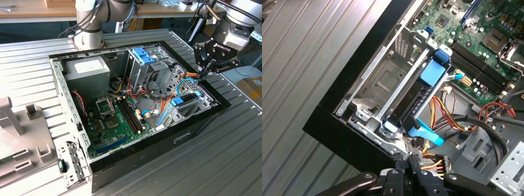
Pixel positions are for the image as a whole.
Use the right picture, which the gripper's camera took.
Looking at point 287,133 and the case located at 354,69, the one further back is point 287,133.
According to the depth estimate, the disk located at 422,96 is 20 cm from the camera.
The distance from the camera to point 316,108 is 18 cm.
